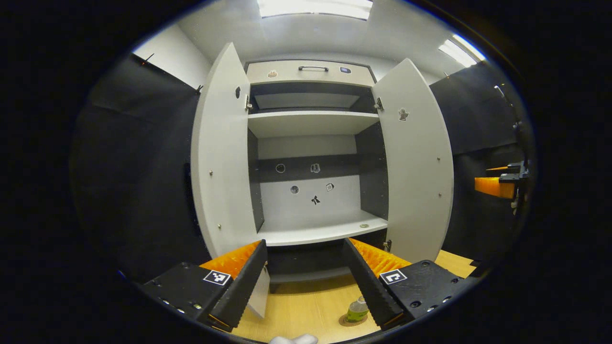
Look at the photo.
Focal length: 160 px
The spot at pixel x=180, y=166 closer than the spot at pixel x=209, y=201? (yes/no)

no

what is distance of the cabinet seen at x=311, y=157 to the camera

68.6 cm

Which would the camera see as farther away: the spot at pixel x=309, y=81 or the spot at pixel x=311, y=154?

the spot at pixel x=311, y=154

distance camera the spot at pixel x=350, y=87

47.4 cm

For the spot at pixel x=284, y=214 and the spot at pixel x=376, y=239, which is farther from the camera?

the spot at pixel x=284, y=214

